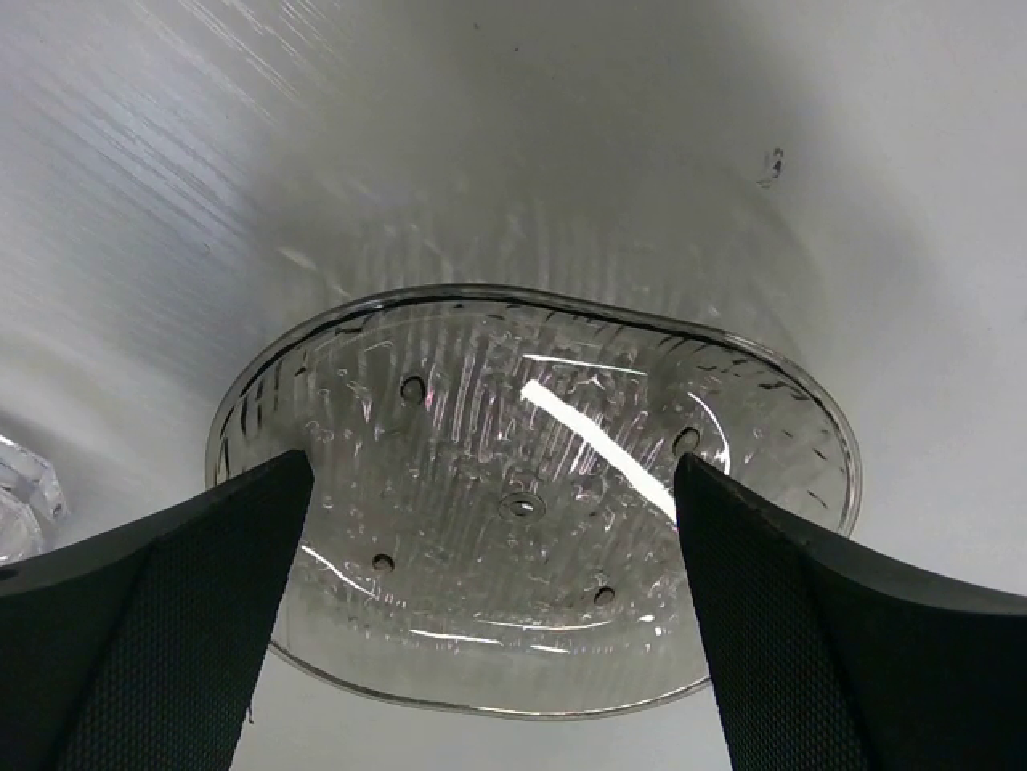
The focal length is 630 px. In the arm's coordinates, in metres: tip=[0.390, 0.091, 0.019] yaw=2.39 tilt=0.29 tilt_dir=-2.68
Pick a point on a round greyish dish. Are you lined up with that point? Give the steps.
Round greyish dish: at (493, 434)
Going straight down, the gripper lands at: (488, 461)
Error right in the picture ≈ 0.001 m
Error up in the picture ≈ 0.009 m
Picture right, in the arm's axes = (cos(yaw), sin(yaw)) = (cos(2.39), sin(2.39)) = (-0.731, 0.683)
Picture up, in the arm's axes = (-sin(yaw), cos(yaw)) = (-0.683, -0.731)
Move = error right × picture right + error up × picture up = 0.001 × (-0.731, 0.683) + 0.009 × (-0.683, -0.731) = (-0.007, -0.006) m
New position = tip + move = (0.390, 0.091) + (-0.007, -0.006) = (0.383, 0.085) m
Length of the move = √((-0.007)² + (-0.006)²) = 0.009 m
Lined up (within 0.02 m)? 0.009 < 0.02, so yes
